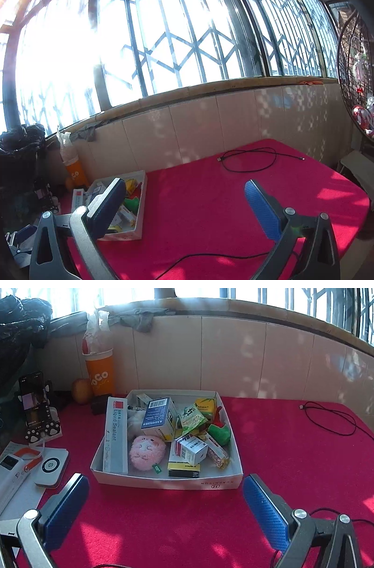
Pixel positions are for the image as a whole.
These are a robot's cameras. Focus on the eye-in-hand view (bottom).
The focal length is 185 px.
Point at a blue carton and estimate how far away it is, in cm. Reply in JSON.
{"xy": [159, 418], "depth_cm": 34.7}
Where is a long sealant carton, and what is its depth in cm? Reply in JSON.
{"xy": [115, 439], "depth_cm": 33.1}
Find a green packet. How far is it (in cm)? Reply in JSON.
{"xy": [192, 418], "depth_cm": 34.0}
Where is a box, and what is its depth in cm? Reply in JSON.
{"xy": [168, 482], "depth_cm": 27.4}
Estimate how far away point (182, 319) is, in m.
0.459
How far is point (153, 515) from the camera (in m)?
0.256
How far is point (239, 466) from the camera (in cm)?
28.5
